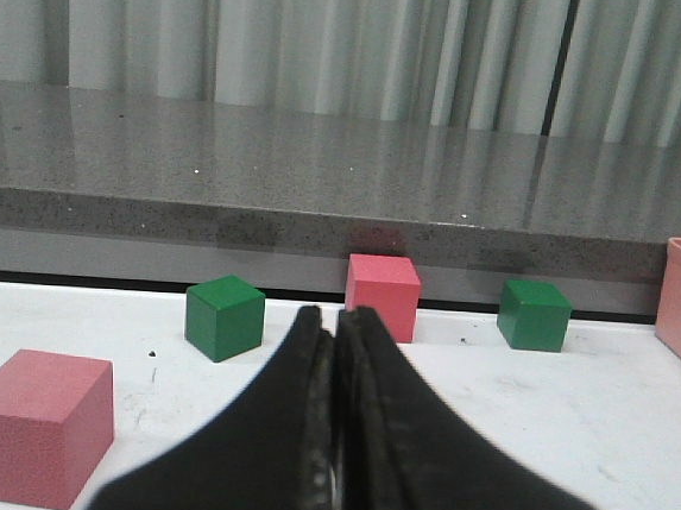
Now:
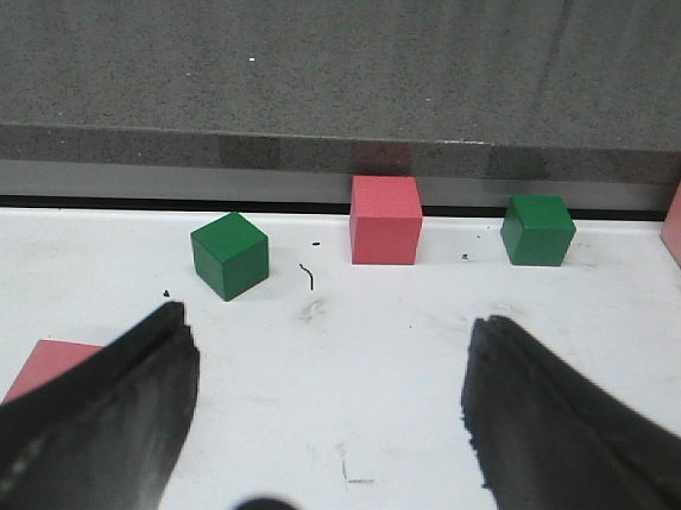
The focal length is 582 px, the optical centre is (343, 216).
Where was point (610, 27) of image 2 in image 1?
[577, 172]
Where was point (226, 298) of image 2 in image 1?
[216, 360]
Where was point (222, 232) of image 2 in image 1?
[219, 286]
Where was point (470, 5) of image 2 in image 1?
[450, 153]
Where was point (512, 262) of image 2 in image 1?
[511, 346]
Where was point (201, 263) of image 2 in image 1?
[193, 324]
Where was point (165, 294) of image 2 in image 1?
[151, 354]
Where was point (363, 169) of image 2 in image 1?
[359, 250]
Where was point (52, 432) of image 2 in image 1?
on the gripper
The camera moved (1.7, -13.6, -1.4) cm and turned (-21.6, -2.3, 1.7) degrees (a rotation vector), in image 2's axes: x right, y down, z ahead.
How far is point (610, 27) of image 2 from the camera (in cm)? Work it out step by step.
Same point in image 1: (577, 172)
Lens distortion: small
Corrected for the turn = (577, 172) rotated by (21.6, 2.3, -1.7) degrees = (628, -79)
Disparity in y = -79 − 27 = -106 px
Pixels from centre = -79 − 216 = -295 px
Depth = (focal length × move down − pixels from centre × move ahead) / disparity = (582 × (-13.6) − (-295) × (-1.4)) / (-106) = (-7915.2 − 413) / (-106) = -8328.2 / (-106) = 78.6 cm
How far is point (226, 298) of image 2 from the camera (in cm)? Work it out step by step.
Same point in image 1: (216, 360)
Lens distortion: small
Corrected for the turn = (216, 360) rotated by (21.6, 2.3, -1.7) degrees = (244, 140)
Disparity in y = 140 − 298 = -158 px
Pixels from centre = 140 − 216 = -76 px
Depth = (focal length × move down − pixels from centre × move ahead) / disparity = (582 × (-13.6) − (-76) × (-1.4)) / (-158) = (-7915.2 − 106.4) / (-158) = -8021.6 / (-158) = 50.8 cm
